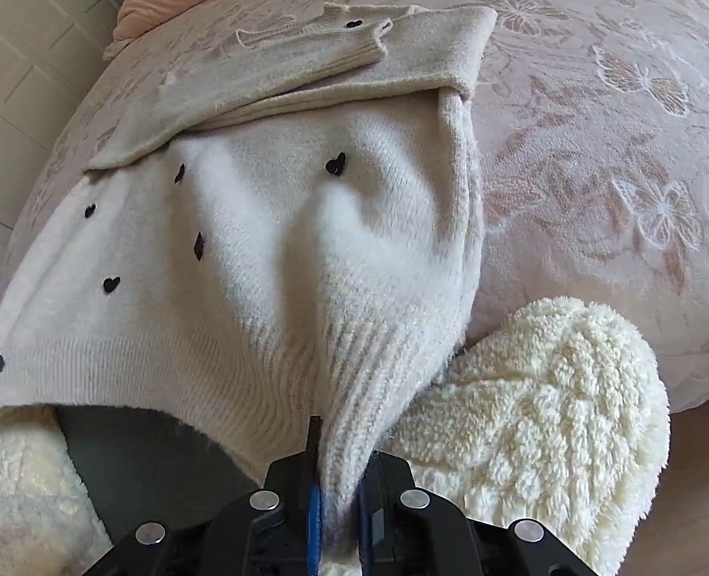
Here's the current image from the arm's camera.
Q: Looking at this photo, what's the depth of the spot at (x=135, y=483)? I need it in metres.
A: 0.256
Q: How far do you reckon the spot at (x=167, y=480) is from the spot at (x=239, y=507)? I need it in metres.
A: 0.243
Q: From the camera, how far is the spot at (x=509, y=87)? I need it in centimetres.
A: 26.2
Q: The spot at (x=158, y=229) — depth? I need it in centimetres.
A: 31.7
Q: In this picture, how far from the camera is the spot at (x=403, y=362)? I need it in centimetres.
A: 13.6
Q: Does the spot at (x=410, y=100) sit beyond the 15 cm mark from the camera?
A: Yes.
